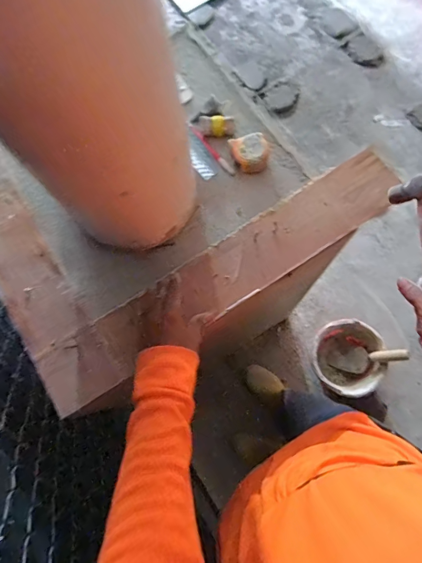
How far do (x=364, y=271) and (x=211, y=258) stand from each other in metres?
0.994

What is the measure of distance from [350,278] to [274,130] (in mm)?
680

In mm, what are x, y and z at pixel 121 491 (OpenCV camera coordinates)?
(-90, 211, 376)

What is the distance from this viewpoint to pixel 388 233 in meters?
1.448

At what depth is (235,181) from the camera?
0.650 m

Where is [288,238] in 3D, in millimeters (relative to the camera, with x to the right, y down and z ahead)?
(126, -71, 610)

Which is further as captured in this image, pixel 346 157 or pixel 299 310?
pixel 346 157

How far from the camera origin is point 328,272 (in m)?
1.406

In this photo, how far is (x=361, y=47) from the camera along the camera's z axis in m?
1.645

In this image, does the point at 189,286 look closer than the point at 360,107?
Yes

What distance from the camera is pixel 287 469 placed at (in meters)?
0.546

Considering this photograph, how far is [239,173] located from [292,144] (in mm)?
1044

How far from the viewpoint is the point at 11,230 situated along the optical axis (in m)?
0.648

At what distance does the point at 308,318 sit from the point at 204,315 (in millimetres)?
921

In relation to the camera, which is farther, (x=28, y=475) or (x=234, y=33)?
(x=234, y=33)

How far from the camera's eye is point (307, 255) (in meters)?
0.610

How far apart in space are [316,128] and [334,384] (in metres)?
1.053

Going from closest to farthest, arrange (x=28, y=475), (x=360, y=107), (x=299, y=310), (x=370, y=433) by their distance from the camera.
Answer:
(x=370, y=433) → (x=28, y=475) → (x=299, y=310) → (x=360, y=107)

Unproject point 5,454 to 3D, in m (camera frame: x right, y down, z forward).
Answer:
(-0.333, 0.280, 0.604)

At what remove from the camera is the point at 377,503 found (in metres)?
0.338

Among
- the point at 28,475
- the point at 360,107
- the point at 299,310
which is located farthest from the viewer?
the point at 360,107

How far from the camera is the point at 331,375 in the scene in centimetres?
123.2

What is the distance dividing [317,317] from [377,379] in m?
0.296
